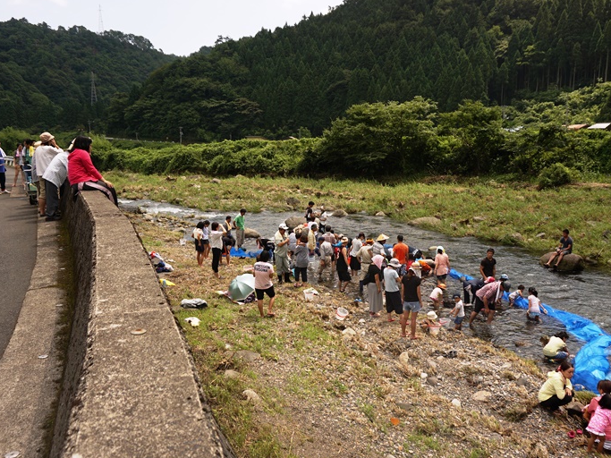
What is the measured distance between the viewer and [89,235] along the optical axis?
5441mm

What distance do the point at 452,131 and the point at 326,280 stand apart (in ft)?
84.8

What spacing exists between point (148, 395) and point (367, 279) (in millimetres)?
9014

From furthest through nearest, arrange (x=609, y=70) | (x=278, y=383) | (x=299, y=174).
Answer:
(x=609, y=70) > (x=299, y=174) > (x=278, y=383)

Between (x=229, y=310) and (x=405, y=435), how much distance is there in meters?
4.68

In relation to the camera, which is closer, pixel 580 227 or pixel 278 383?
pixel 278 383

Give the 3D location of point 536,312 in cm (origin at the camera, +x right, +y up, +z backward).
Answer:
(540, -196, -1100)

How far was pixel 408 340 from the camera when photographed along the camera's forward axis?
966 cm

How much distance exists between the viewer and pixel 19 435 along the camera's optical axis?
9.57 feet

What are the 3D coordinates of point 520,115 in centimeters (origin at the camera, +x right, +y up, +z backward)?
(3228, 1702, -7103)

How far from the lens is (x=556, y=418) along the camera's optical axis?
6986 mm

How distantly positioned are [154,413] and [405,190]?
95.6 ft

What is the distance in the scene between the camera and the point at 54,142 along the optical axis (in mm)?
10034

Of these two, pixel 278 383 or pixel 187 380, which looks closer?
pixel 187 380

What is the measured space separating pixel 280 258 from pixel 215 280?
6.89ft

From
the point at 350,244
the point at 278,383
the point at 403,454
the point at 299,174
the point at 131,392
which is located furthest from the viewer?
the point at 299,174

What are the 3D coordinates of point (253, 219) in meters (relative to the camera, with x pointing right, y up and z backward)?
(-2.66, 0.48, -23.77)

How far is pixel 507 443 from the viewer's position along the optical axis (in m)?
6.21

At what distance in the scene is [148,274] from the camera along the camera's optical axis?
409 centimetres

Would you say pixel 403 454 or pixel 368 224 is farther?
pixel 368 224

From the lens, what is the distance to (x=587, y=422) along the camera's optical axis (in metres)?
6.76

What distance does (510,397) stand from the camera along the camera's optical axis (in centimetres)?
751

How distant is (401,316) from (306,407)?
506cm
